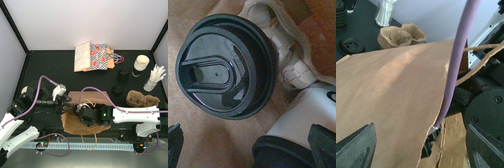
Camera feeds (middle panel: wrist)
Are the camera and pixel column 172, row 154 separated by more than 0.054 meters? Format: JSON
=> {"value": true}
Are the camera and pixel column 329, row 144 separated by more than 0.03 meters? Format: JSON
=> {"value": true}
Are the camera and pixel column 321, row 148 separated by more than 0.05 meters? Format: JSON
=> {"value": true}
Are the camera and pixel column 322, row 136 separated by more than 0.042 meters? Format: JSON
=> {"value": true}
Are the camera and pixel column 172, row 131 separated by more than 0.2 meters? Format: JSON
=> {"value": false}
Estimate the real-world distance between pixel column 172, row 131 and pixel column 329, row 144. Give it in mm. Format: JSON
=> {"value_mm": 90}
